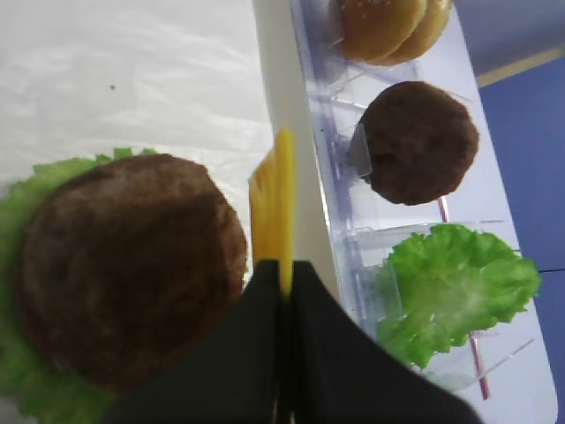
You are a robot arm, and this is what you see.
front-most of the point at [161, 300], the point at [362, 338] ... the point at [362, 338]
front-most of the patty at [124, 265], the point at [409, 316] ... the patty at [124, 265]
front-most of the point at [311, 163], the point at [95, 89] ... the point at [95, 89]
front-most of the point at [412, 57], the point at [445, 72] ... the point at [412, 57]
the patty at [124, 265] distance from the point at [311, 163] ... 16 cm
